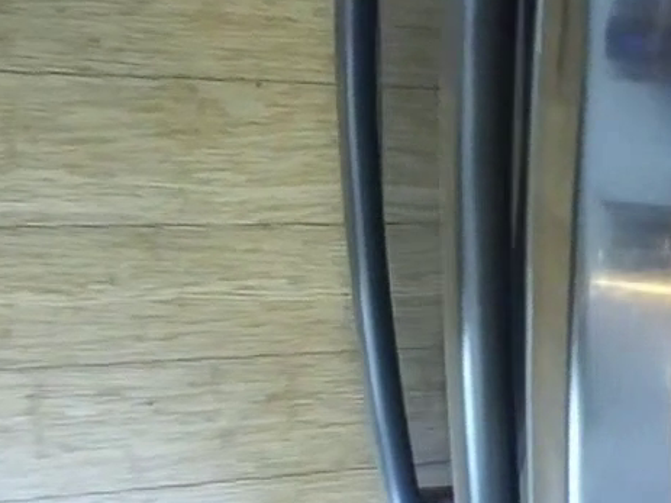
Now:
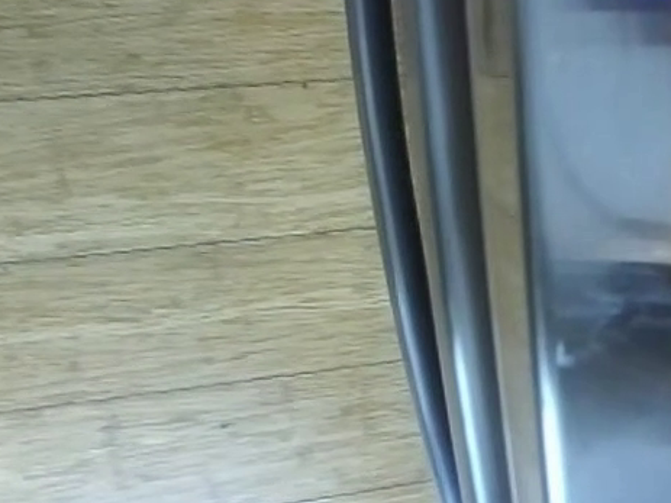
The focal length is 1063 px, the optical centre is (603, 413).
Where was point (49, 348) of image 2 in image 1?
out of view
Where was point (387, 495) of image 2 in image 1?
[305, 480]
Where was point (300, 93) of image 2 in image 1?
[253, 91]
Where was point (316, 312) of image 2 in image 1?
[250, 299]
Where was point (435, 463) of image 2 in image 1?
[380, 436]
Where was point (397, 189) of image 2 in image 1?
[368, 184]
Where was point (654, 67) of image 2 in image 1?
out of view
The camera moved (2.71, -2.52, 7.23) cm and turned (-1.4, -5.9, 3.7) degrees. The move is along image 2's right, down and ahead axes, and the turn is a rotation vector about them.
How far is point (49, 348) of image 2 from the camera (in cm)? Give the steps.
Same point in image 1: out of view, so can't triangulate
Depth by eye ≈ 98.0 cm
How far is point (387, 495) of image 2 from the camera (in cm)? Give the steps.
Same point in image 1: (305, 480)
Lens distortion: small
With the camera's turn undone = (305, 480) rotated by (1.4, 5.9, -3.7) degrees = (424, 468)
Parallax in x = 424 - 387 = 37 px
Pixels from centre = 424 - 603 = -179 px
Depth = (focal length × move right - pixels from centre × move ahead) / parallax = (1063 × 2.71 - (-179) × 7.23) / 37 = (2880.73 - (-1294.17)) / 37 = 4174.9 / 37 = 112.8 cm
